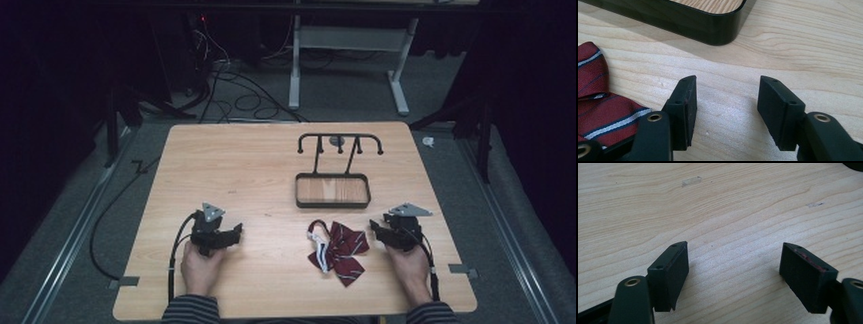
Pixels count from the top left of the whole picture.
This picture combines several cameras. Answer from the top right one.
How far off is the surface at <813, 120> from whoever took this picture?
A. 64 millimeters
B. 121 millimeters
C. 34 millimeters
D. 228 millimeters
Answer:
A
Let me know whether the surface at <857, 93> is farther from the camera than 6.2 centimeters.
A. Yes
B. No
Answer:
A
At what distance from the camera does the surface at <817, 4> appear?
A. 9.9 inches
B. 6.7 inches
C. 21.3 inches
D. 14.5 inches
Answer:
B
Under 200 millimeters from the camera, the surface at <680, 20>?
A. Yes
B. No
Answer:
A
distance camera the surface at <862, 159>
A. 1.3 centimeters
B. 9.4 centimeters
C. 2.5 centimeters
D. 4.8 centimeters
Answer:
D
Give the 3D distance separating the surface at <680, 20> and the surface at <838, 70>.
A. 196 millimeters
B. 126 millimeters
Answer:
B
